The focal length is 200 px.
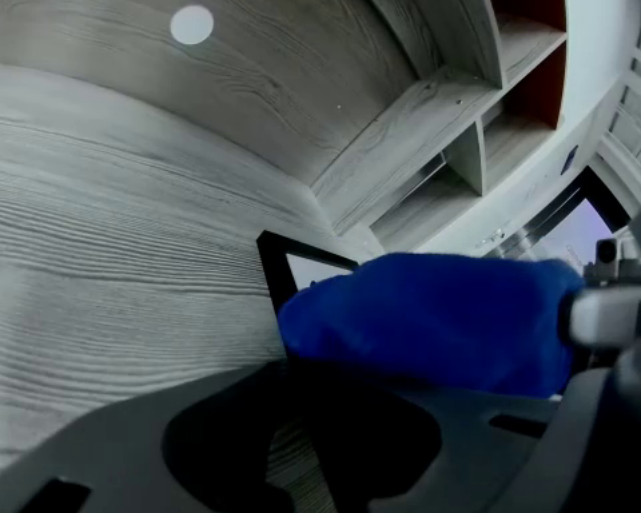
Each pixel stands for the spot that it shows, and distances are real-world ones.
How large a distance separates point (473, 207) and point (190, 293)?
55.9 cm

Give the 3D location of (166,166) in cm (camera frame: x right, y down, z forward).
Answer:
(-12.7, -7.9, 13.4)

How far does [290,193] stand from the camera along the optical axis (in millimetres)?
294

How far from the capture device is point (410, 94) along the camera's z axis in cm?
27.8

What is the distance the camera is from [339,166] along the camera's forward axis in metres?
0.350

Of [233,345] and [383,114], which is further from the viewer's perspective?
[383,114]

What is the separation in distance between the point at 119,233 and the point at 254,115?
255 millimetres

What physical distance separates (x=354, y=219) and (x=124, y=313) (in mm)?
297

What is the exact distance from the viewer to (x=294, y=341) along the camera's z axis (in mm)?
113

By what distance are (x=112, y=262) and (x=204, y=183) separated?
11.4 centimetres

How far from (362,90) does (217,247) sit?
325 mm

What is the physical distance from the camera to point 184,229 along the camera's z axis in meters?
0.115

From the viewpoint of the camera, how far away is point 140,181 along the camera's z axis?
10.7cm

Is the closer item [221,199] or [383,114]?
[221,199]

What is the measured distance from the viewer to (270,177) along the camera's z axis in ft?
0.909

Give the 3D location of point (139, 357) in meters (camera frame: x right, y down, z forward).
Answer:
(-0.071, 0.040, 0.056)

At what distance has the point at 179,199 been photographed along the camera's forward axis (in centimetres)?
12.6

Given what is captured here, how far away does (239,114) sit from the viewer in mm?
239

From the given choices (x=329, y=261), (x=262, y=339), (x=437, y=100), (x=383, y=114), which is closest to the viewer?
(x=262, y=339)

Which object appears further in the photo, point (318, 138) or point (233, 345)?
point (318, 138)

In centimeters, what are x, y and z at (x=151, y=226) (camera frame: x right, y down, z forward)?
(-9.9, -2.0, 9.6)

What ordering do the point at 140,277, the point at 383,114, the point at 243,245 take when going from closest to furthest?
1. the point at 140,277
2. the point at 243,245
3. the point at 383,114

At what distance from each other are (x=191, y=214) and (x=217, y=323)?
0.275ft
